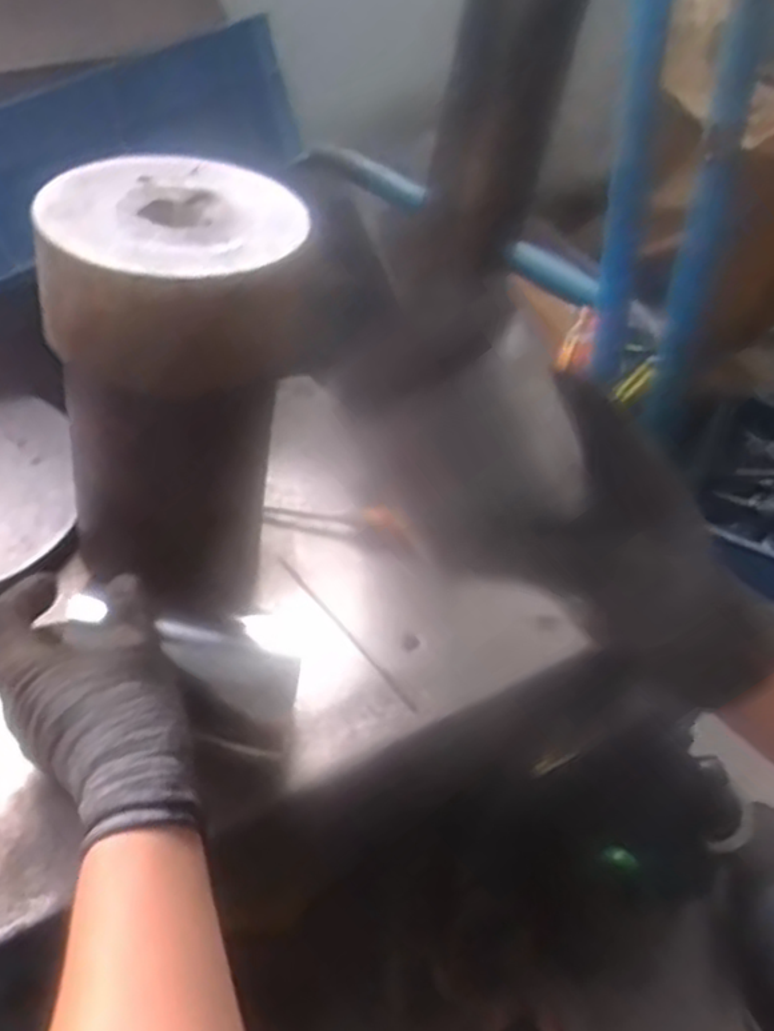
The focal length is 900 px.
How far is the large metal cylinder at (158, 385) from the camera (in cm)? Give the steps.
Opposite edges: (178, 156), (178, 612)
Physical size ≈ 29.2 cm
Apparent size = 612 - 156 = 456 px
Depth = focal length * physical size / apparent size = 900 * 29.2 / 456 = 57.6 cm
